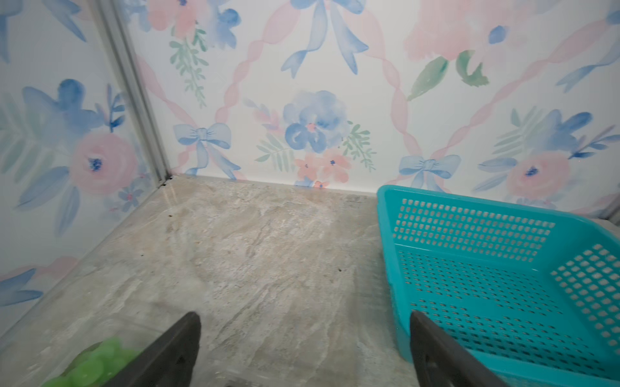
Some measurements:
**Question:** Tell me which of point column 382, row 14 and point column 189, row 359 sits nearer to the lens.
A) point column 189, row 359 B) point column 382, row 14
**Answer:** A) point column 189, row 359

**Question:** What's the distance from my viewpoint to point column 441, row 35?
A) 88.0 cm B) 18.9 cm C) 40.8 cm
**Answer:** C) 40.8 cm

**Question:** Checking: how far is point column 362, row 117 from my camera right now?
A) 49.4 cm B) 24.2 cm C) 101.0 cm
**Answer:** A) 49.4 cm

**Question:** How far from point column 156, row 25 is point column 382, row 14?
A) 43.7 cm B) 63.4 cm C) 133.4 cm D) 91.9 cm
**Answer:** A) 43.7 cm

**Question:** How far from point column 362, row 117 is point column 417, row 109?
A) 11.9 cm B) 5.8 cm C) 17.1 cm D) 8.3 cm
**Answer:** A) 11.9 cm

